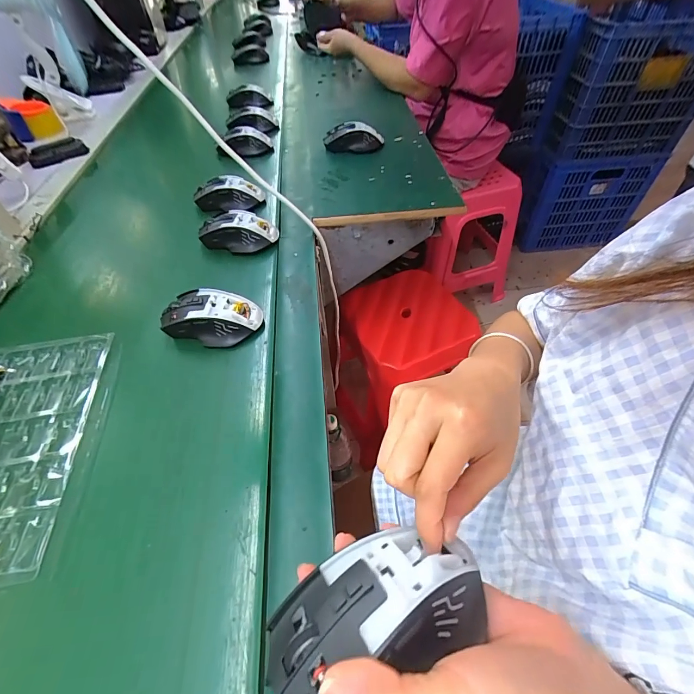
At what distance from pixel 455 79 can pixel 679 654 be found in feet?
3.65

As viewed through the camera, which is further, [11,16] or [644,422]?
[11,16]

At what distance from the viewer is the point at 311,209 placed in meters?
0.59

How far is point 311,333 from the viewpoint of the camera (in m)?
0.41

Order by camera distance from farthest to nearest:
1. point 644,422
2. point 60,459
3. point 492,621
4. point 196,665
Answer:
point 60,459, point 196,665, point 644,422, point 492,621

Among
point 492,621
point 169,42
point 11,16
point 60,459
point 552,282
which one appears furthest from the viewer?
point 552,282

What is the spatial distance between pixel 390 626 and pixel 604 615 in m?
0.16

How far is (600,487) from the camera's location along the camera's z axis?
24.2 cm

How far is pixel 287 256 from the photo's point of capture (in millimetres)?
521

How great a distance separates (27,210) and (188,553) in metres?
0.68

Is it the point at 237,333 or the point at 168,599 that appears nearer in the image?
the point at 168,599

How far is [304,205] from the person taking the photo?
23.45 inches

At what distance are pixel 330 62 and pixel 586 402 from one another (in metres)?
1.16

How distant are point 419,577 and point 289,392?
0.747ft

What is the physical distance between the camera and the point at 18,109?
0.85 metres

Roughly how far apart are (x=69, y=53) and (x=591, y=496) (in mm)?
1254

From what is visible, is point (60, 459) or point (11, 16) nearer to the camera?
point (60, 459)

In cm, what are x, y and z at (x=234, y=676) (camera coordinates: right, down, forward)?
(-7.4, 21.8, 24.0)

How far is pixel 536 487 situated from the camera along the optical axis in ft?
0.93

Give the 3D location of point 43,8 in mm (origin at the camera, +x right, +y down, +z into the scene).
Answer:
(-637, -712, 766)

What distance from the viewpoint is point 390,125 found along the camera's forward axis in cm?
94.1

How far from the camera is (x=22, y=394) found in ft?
1.25

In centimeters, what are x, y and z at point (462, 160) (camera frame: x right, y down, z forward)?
(32.9, -53.4, 104.1)
